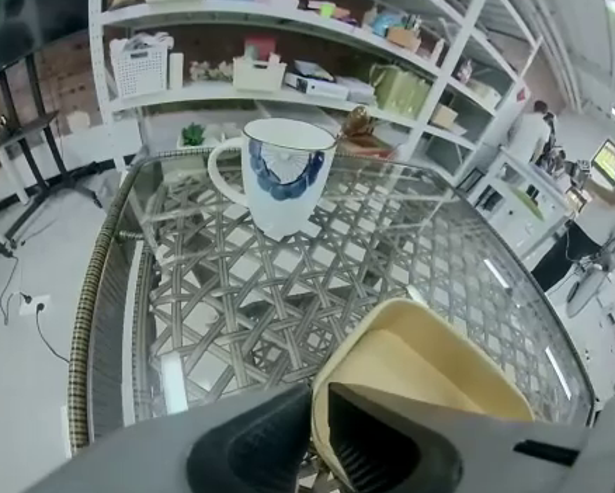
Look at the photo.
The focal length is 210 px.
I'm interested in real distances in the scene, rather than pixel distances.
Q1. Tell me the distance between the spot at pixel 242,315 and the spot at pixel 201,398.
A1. about 2.8 inches

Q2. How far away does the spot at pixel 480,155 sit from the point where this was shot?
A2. about 80.5 inches

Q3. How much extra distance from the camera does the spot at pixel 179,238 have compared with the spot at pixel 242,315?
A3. about 1.7 inches

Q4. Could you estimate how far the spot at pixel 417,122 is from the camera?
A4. about 56.6 inches

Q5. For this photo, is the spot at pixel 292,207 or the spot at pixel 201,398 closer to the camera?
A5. the spot at pixel 201,398

